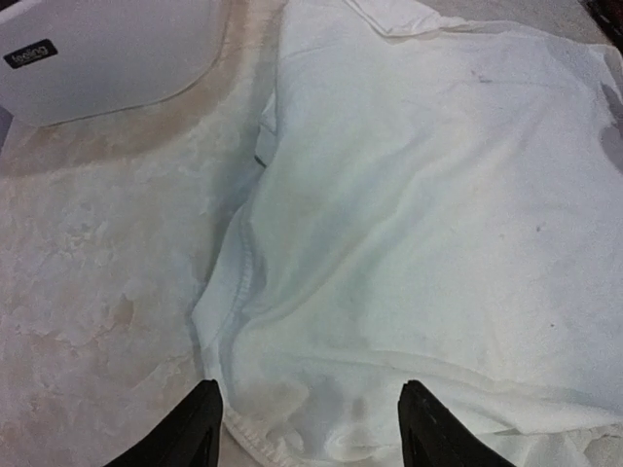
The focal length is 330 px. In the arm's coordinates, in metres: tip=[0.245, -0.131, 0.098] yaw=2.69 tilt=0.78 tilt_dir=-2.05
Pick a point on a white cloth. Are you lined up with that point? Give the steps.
White cloth: pixel (426, 233)
Going straight down, the gripper lands at: (305, 372)
Gap right in the picture ≈ 0.081 m
Gap up in the picture ≈ 0.086 m
Picture right, in the arm's axes = (cos(yaw), sin(yaw)) = (cos(2.69), sin(2.69)) = (-0.900, 0.436)
Picture up, in the arm's axes = (-sin(yaw), cos(yaw)) = (-0.436, -0.900)
Move = gap right × picture right + gap up × picture up = 0.081 × (-0.900, 0.436) + 0.086 × (-0.436, -0.900) = (-0.110, -0.042) m
Goal = tip + move = (0.245, -0.131) + (-0.110, -0.042) = (0.135, -0.173) m
Distance to move = √((-0.110)² + (-0.042)²) = 0.118 m
Lined up (within 0.02 m)? 0.118 ≥ 0.02, so no
